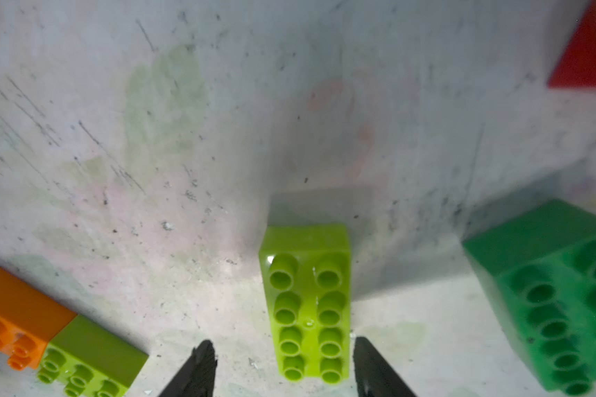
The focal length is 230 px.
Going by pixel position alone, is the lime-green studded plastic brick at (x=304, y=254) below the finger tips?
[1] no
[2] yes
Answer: 1
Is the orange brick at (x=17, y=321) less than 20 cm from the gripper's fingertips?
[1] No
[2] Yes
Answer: 2
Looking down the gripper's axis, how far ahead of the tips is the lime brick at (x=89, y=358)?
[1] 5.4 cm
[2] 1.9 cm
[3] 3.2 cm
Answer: 2
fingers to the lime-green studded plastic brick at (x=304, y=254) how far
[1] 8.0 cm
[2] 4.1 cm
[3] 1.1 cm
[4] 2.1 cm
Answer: 2
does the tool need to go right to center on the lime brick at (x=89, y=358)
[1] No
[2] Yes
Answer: 1
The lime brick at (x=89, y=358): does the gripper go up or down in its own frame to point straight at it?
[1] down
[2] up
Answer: 1
